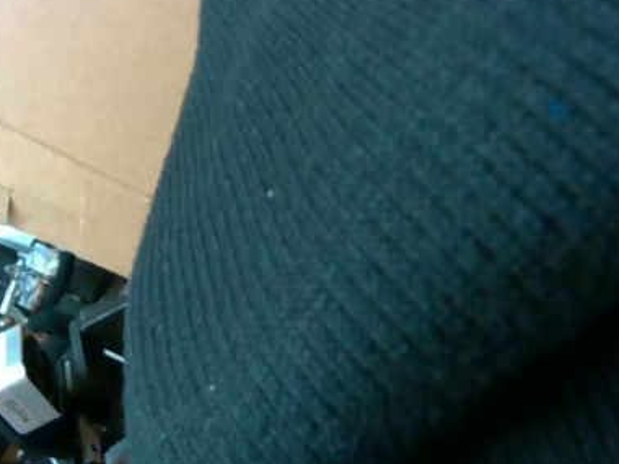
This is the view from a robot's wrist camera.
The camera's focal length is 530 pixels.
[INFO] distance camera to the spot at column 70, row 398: 289 millimetres.
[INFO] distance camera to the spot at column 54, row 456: 278 millimetres.
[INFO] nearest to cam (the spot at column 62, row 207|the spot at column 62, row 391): The spot at column 62, row 391.
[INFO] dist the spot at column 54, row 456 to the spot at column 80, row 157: 584 millimetres.
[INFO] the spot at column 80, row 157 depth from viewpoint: 767 millimetres.
